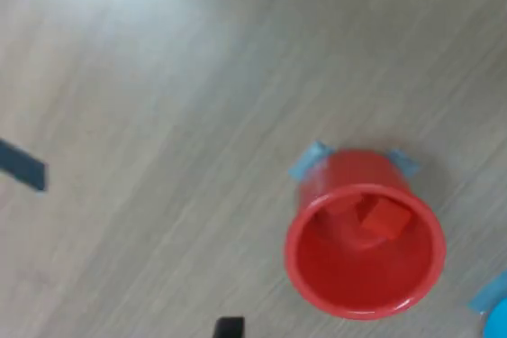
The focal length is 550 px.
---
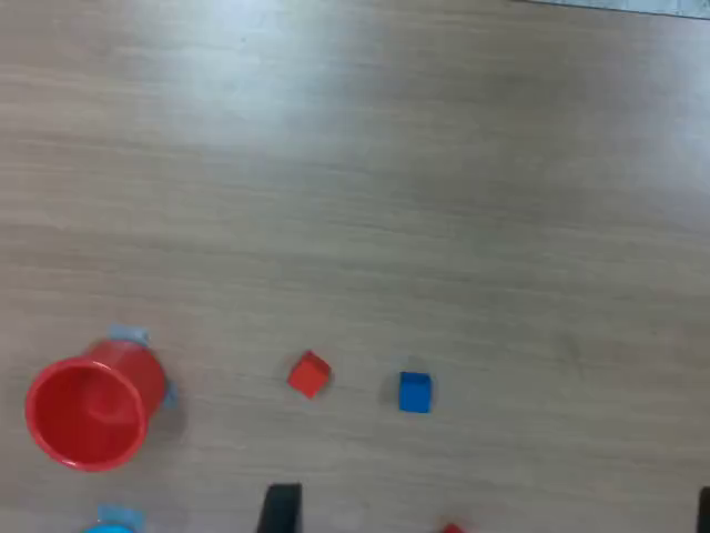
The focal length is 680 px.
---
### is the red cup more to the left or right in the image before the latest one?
right

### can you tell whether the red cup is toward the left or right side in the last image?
left

